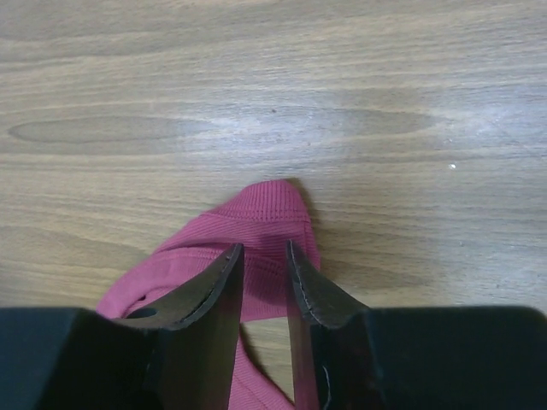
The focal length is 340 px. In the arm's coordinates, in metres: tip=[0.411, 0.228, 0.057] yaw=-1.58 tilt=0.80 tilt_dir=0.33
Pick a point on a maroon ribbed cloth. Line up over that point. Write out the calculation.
Maroon ribbed cloth: pixel (267, 215)
Spot straight below the gripper: (270, 245)
Error right in the picture ≈ -0.001 m
Error up in the picture ≈ 0.014 m
Picture right, in the arm's axes = (cos(yaw), sin(yaw)) = (cos(-1.58), sin(-1.58)) = (-0.009, -1.000)
Picture up, in the arm's axes = (-sin(yaw), cos(yaw)) = (1.000, -0.009)
Move = error right × picture right + error up × picture up = -0.001 × (-0.009, -1.000) + 0.014 × (1.000, -0.009) = (0.014, 0.001) m
Target = tip + move = (0.411, 0.228) + (0.014, 0.001) = (0.425, 0.229) m
Length of the move = √(0.014² + 0.001²) = 0.014 m
Already lined up (within 0.02 m)? 0.014 < 0.02, so yes
